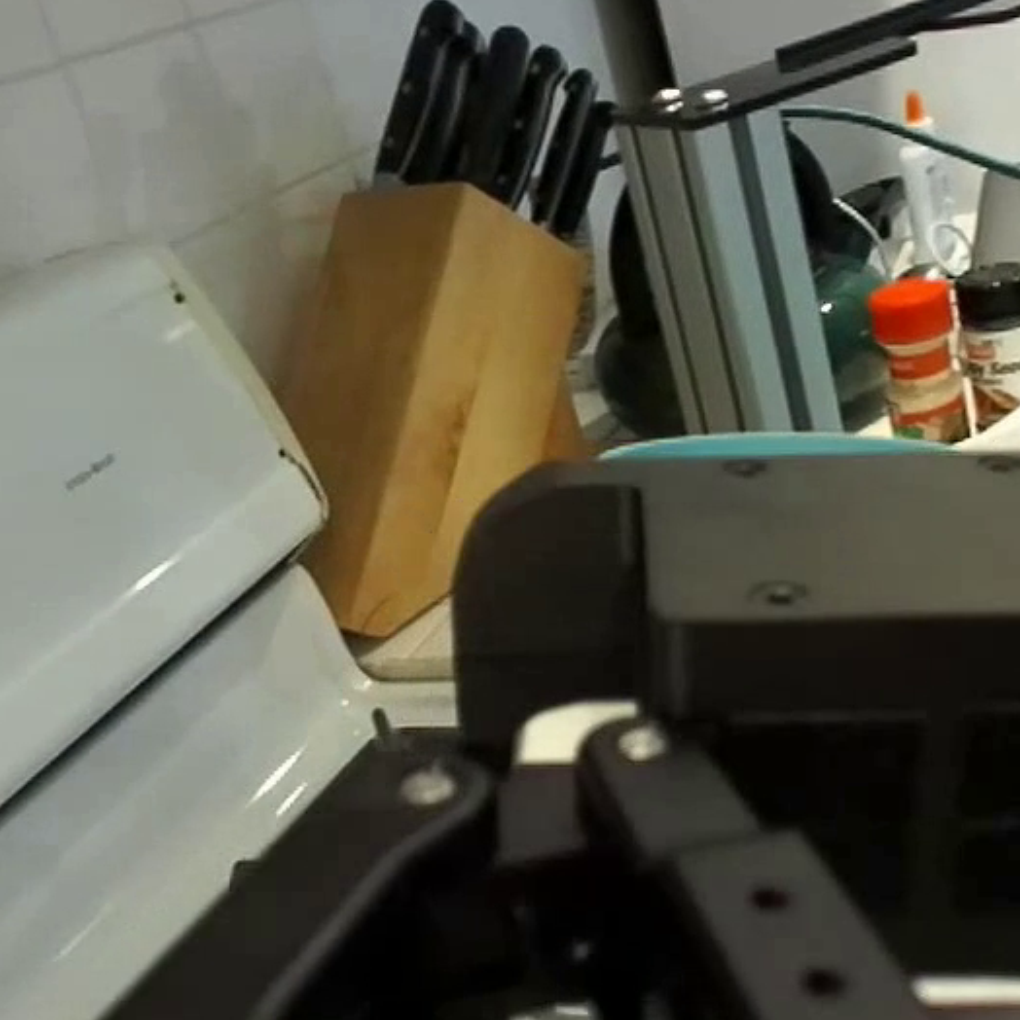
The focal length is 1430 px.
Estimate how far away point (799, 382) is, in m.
0.611
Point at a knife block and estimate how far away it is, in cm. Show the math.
Location: (425, 376)
Opposite edges: (428, 608), (432, 186)
Span in pixels = sqrt((432 - 428)**2 + (608 - 186)**2) = 422 px
True span ~ 24.4 cm
Depth = focal length * true span / span in pixels = 1430 * 24.4 / 422 = 82.7 cm
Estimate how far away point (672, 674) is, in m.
0.128
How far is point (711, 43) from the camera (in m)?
1.338
